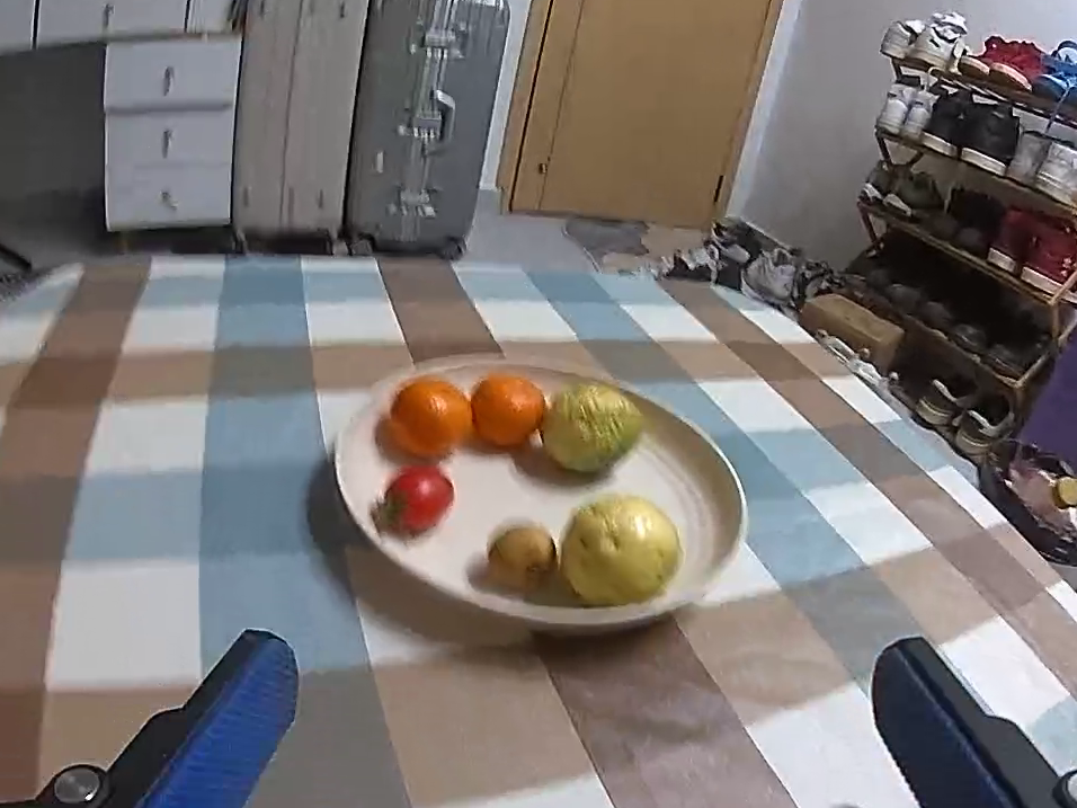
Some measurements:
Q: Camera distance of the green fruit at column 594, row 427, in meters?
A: 0.398
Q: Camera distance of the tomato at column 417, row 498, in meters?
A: 0.338
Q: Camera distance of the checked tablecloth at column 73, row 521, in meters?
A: 0.294
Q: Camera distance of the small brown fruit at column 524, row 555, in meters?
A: 0.322
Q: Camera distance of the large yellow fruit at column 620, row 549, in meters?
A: 0.306
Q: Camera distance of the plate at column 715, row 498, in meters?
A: 0.407
